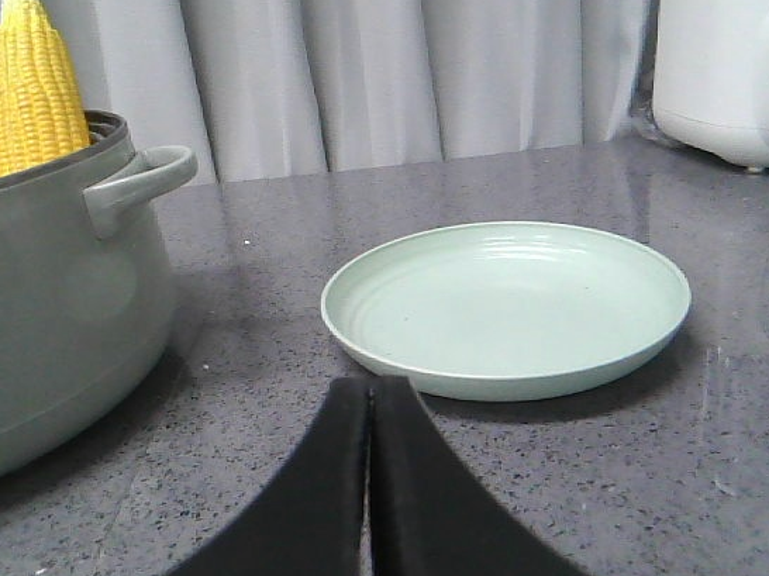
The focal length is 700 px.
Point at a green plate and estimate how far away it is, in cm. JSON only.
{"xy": [506, 307], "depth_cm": 41.5}
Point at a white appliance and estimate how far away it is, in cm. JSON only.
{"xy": [745, 52], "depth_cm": 56.6}
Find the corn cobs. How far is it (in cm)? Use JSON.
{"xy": [27, 79], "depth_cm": 37.5}
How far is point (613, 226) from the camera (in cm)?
53.8
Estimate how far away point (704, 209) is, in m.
0.549
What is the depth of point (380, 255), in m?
0.462
